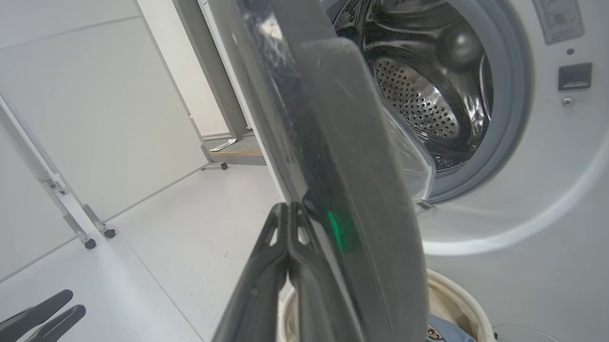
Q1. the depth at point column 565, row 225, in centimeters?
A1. approximately 28.6 cm

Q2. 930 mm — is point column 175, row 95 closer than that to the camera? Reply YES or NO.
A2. NO

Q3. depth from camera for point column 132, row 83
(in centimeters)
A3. approximately 178.1 cm

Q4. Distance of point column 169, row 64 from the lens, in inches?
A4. approximately 84.1 in

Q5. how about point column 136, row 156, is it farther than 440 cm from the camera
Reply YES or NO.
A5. NO

